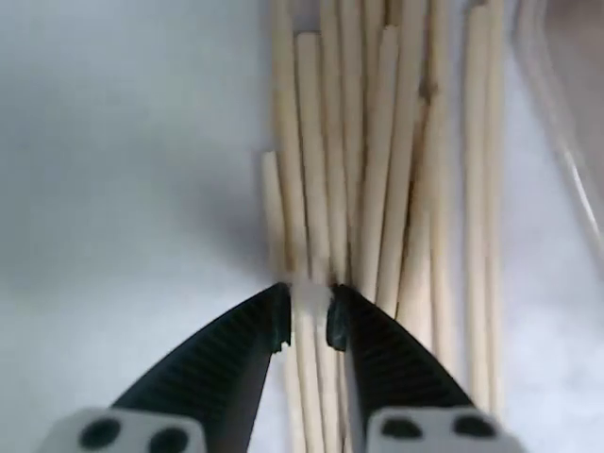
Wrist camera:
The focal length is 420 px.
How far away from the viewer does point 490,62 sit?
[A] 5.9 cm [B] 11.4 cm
B
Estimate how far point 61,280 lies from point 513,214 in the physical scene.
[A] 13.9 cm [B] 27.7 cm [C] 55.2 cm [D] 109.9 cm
A
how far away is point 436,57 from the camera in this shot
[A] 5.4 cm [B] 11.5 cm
B
